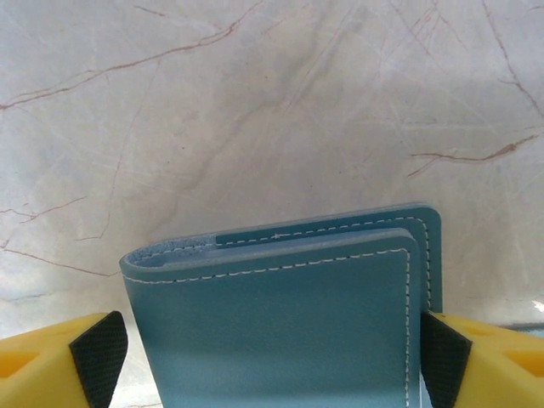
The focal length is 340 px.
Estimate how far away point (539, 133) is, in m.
0.080
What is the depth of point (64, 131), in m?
0.084
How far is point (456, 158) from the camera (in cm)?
8.3
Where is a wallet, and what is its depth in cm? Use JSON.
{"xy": [297, 314], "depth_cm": 7.8}
